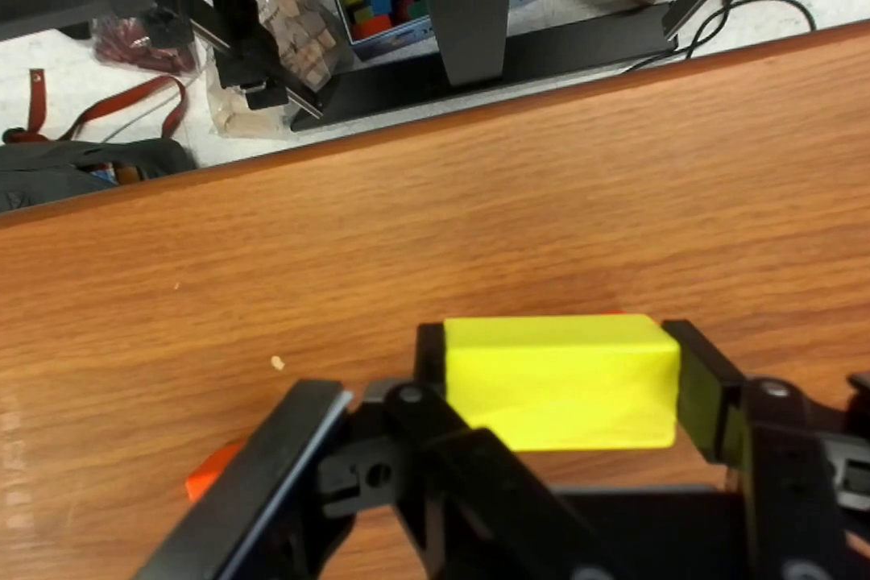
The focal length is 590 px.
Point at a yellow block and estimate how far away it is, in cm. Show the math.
Pixel: (561, 381)
Edge pixels: (561, 317), (564, 449)
Span in the image = √((564 − 561)² + (449 − 317)²) = 132 px
Physical span ≈ 3.5 cm
Depth = focal length × physical span ÷ span in the image = 590 × 3.5 ÷ 132 = 15.6 cm
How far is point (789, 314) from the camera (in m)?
0.21
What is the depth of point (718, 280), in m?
0.21
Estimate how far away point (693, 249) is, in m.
0.21
